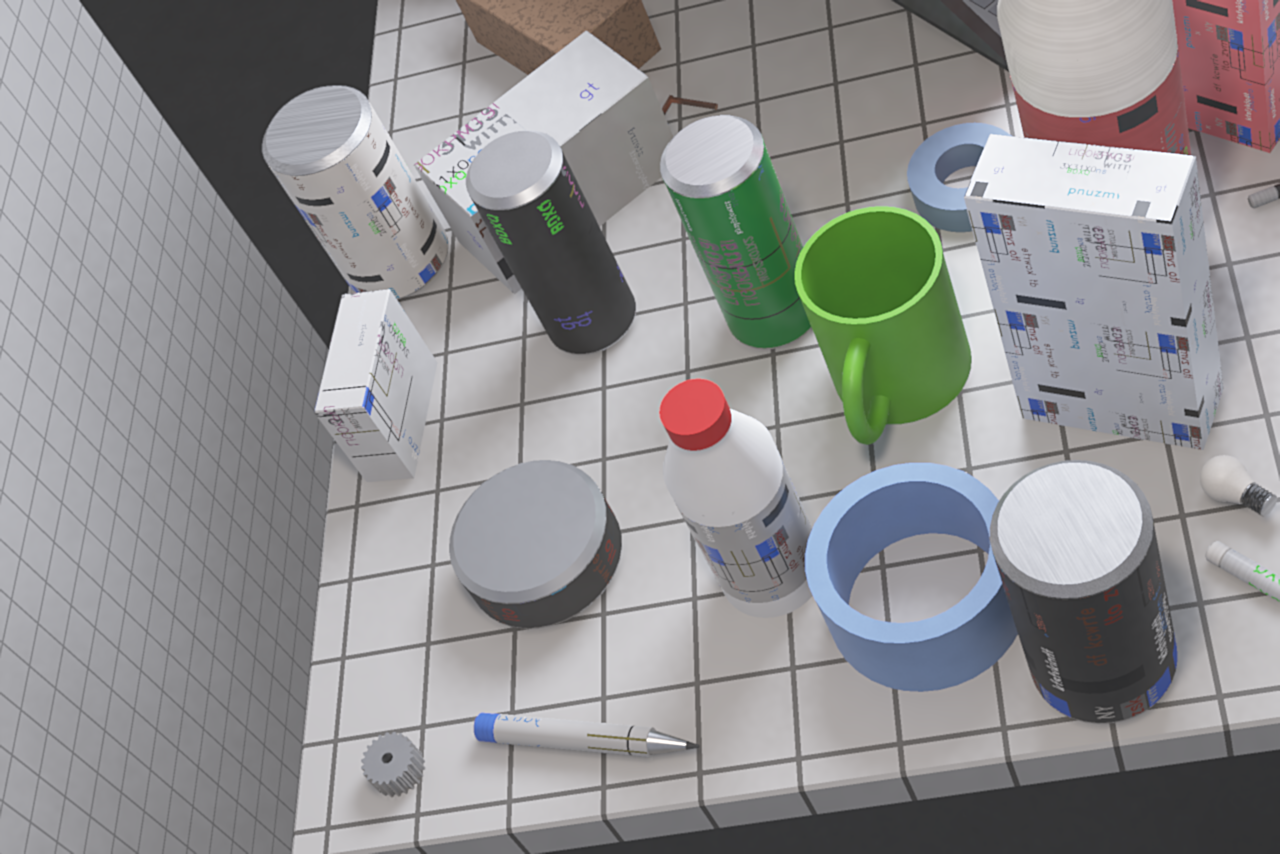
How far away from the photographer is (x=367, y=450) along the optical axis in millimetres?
1059

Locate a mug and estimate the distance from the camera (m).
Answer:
[896,345], 0.949 m

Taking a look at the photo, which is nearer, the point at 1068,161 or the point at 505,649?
the point at 1068,161

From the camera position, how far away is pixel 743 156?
95.4 cm

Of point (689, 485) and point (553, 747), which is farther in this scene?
point (553, 747)

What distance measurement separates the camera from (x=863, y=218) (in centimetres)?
97.7

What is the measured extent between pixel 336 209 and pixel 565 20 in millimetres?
197

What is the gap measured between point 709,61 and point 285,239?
5.035ft

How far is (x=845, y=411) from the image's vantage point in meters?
0.941

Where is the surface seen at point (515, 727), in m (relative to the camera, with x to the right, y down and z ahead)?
(-0.061, 0.146, 0.951)

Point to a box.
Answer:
(376, 386)

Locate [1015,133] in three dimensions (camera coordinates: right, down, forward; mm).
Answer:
(209, -163, 1089)

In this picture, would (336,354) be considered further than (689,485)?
Yes

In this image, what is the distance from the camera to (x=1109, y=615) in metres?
0.796

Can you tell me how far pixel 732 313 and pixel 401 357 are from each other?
186 mm

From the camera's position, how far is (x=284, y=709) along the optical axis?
70.59 inches

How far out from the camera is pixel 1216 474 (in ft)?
2.970

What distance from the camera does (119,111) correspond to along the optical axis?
169.8cm

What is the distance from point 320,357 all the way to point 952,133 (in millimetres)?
1080
